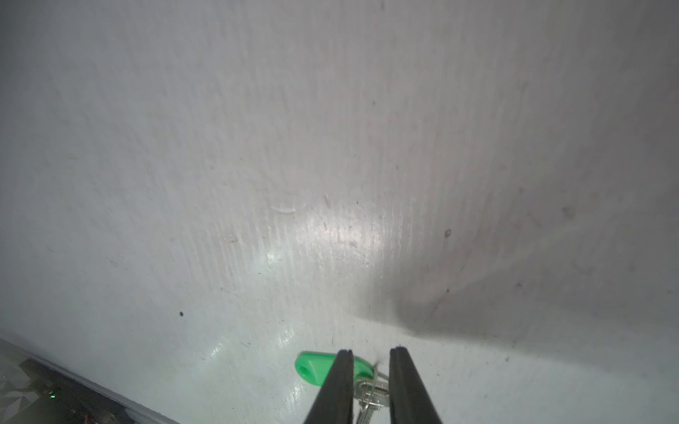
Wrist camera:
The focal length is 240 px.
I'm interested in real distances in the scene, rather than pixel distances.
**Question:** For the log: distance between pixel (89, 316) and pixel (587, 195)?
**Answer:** About 31.9 centimeters

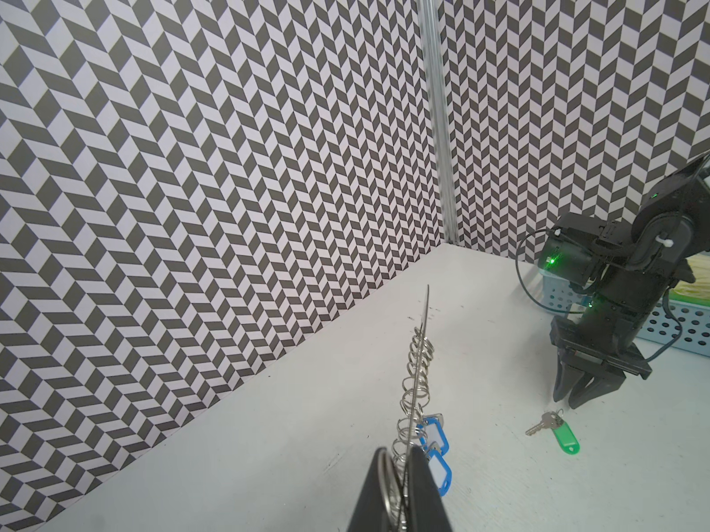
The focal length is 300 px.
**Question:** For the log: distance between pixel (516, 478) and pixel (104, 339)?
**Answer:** About 58.8 centimeters

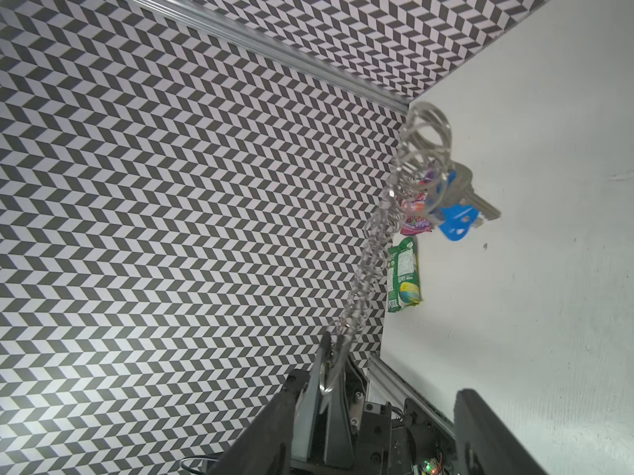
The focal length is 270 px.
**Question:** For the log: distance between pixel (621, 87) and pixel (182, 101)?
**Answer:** About 72.0 centimeters

